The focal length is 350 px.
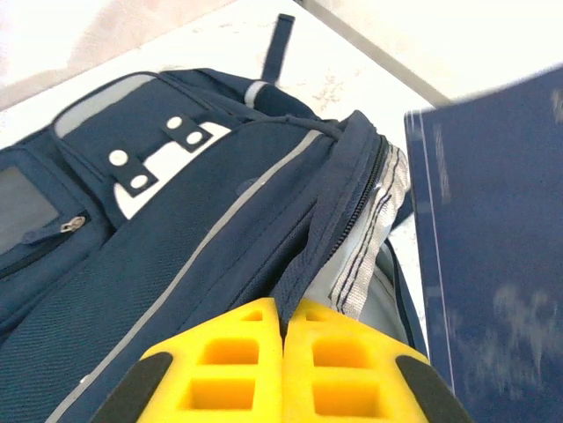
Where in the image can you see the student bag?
[167, 264]

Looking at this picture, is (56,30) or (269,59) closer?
(56,30)

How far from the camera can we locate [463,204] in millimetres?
192

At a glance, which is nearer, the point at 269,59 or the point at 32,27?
the point at 32,27

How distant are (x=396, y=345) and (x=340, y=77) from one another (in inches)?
18.35

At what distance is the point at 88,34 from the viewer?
408 millimetres

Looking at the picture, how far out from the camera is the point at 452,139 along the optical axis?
20.8cm

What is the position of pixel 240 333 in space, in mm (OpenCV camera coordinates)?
(-8, 26, 71)

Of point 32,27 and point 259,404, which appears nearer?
point 259,404

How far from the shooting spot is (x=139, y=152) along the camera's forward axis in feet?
1.063

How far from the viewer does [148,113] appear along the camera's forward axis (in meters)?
0.345

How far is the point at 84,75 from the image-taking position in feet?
1.432

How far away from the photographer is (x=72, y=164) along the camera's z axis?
0.313m

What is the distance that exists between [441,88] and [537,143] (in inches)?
14.90

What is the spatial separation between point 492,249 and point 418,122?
0.093 m

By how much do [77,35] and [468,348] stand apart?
488mm

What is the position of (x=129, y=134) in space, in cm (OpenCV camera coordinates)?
(-14.6, -7.3, 33.2)

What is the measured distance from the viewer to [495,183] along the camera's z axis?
18.7cm
